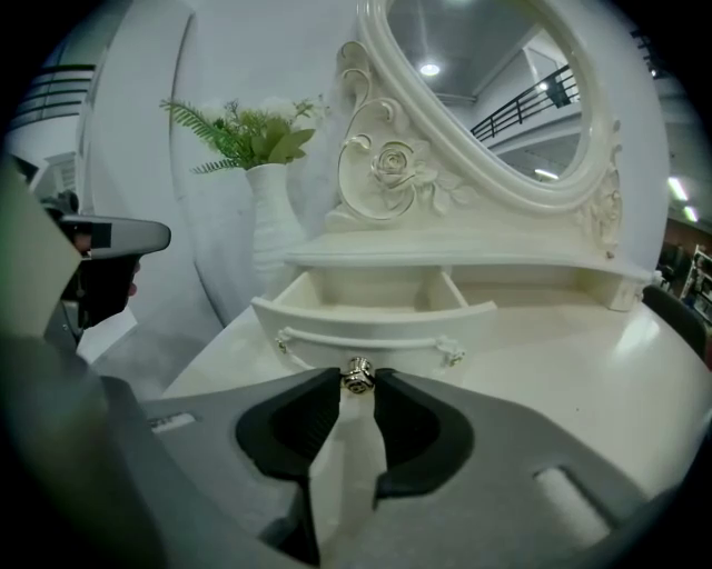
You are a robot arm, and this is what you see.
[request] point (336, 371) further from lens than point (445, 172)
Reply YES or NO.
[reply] NO
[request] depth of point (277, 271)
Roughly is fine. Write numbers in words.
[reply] Twenty-one centimetres
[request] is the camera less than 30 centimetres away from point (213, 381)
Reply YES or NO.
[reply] YES
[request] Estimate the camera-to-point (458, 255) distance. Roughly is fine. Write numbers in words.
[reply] Fourteen centimetres
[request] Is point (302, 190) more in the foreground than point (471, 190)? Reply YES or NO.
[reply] NO
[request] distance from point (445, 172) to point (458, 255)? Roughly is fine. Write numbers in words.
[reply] Sixteen centimetres
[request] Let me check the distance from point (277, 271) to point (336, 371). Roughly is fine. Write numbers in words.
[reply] Sixteen centimetres
